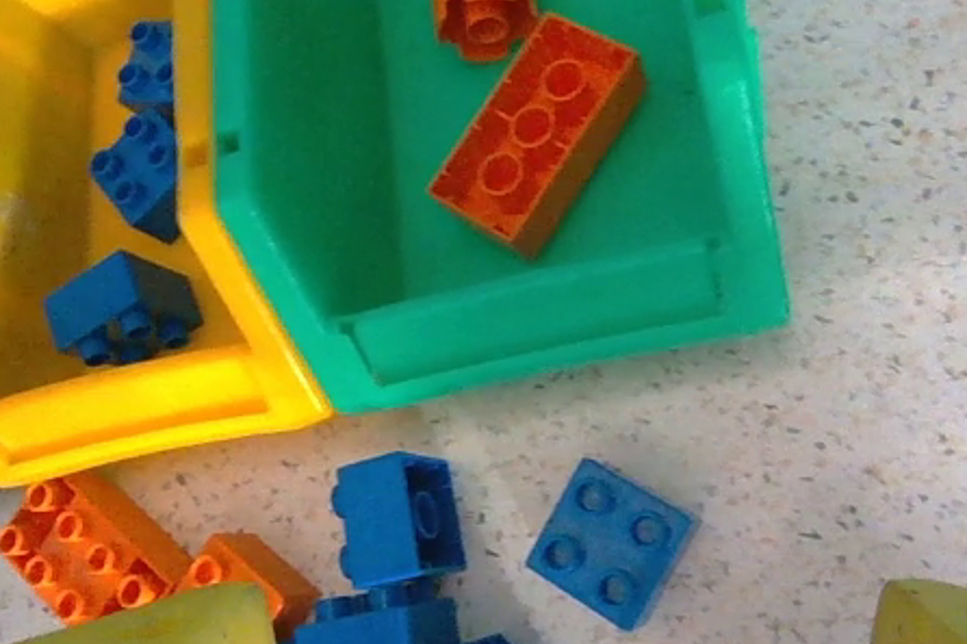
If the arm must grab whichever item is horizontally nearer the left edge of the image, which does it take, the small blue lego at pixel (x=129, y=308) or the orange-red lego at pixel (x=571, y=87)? The small blue lego
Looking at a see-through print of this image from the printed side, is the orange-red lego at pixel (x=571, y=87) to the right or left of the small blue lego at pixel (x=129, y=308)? Right
